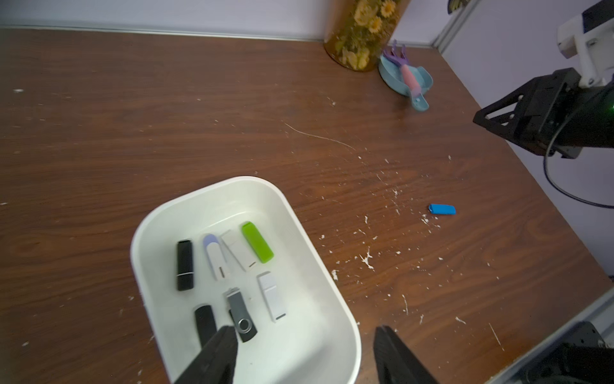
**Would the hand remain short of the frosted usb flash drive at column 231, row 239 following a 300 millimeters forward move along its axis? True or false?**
false

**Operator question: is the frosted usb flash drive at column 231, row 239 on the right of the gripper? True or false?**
false

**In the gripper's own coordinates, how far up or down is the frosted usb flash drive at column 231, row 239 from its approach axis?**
down by 83 millimeters

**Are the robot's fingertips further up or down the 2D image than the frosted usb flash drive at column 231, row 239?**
down

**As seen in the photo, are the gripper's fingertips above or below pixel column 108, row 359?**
above

